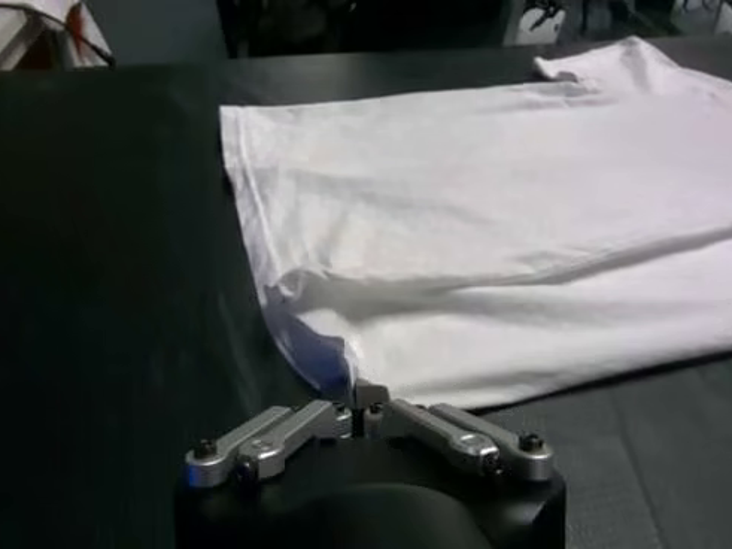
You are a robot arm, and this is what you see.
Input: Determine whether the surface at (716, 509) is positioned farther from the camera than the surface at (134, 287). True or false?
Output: False
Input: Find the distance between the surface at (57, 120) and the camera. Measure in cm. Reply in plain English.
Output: Depth: 40.2 centimetres.
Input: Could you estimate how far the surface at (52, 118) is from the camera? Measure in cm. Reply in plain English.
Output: The surface at (52, 118) sits about 40.2 centimetres away.
